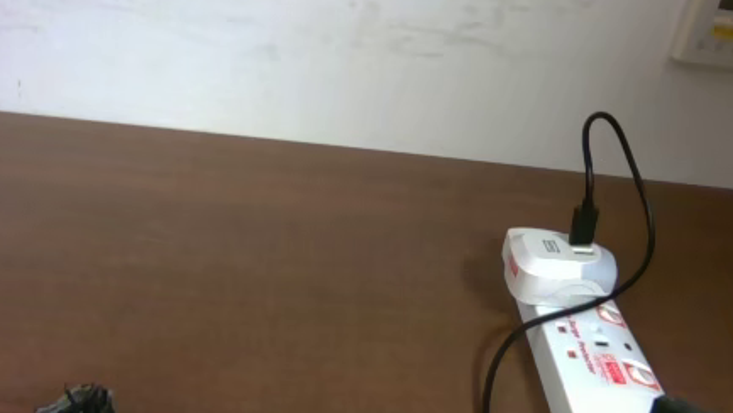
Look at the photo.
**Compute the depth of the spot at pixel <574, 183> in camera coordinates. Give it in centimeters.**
Looks like 60.4 cm.

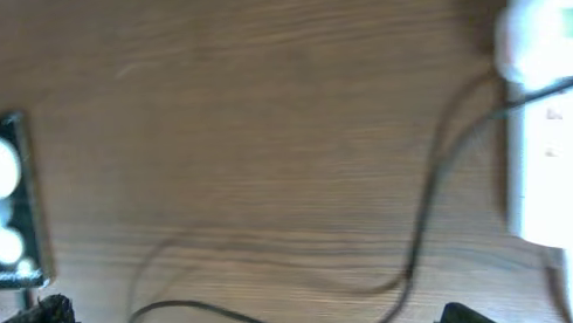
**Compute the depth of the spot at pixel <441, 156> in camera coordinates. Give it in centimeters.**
Looks like 27.8 cm.

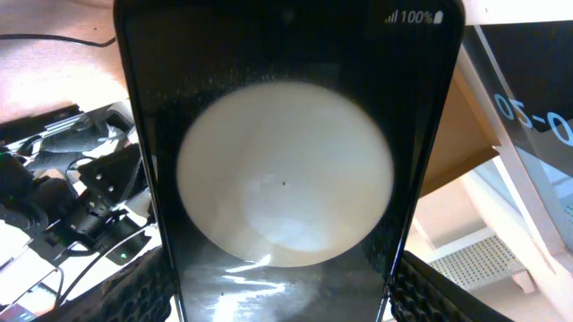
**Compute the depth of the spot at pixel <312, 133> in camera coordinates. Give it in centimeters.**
Looks like 6.9 cm.

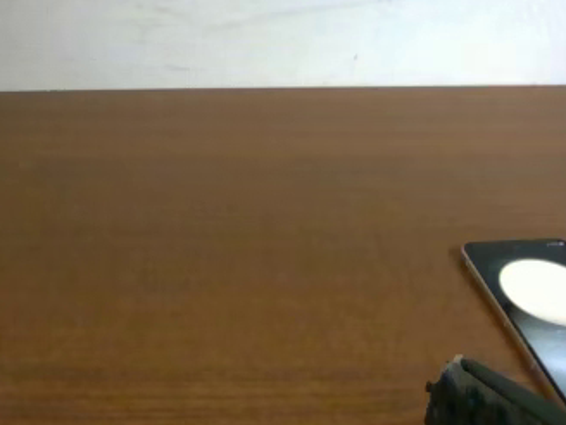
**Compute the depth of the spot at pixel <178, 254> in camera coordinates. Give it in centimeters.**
Looks like 38.0 cm.

